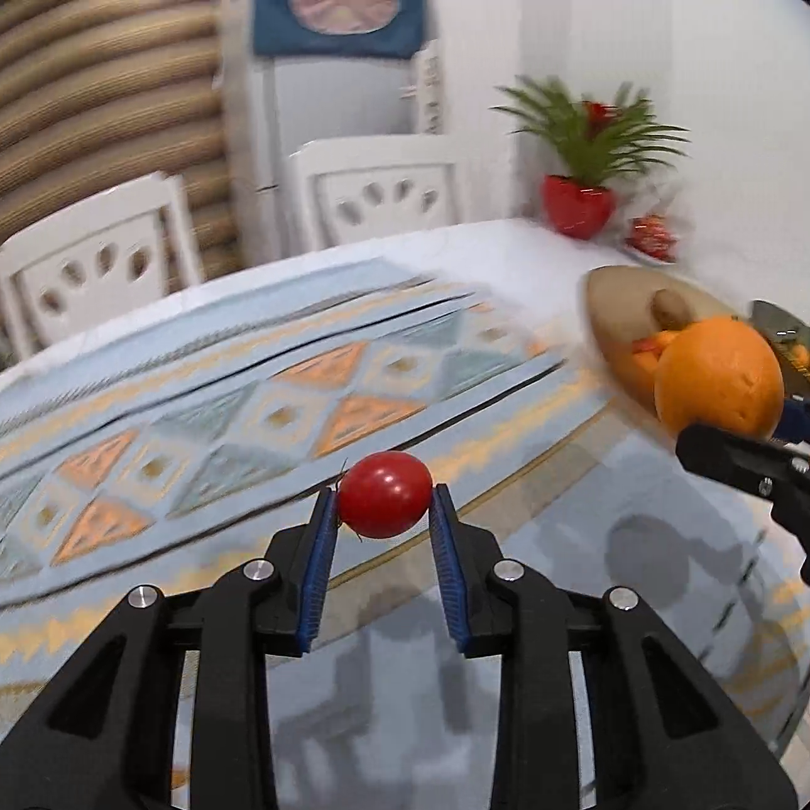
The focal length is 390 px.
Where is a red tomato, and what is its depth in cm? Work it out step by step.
Location: (386, 492)
Endpoints: (338, 495), (430, 495)
Apparent size = 430 − 338 = 92 px
Actual size ≈ 2.8 cm
Depth = focal length × actual size ÷ apparent size = 390 × 2.8 ÷ 92 = 11.9 cm
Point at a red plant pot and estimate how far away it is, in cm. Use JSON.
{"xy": [577, 211], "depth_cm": 59.8}
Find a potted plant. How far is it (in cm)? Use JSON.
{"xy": [602, 142], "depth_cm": 49.5}
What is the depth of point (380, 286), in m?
0.430
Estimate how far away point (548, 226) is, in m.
0.707
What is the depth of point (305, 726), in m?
0.126
